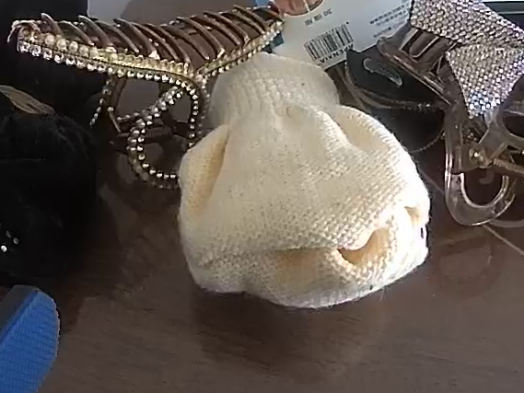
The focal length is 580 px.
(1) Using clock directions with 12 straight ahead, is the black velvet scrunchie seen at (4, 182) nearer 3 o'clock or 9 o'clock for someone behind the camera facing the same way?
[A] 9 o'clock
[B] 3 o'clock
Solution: A
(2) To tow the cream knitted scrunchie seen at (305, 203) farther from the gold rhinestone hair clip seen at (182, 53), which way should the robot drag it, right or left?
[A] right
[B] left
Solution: A
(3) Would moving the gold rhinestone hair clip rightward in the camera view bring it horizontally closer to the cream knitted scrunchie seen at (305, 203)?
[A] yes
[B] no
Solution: A
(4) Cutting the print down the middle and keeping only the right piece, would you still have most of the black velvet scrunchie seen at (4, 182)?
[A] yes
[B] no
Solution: B
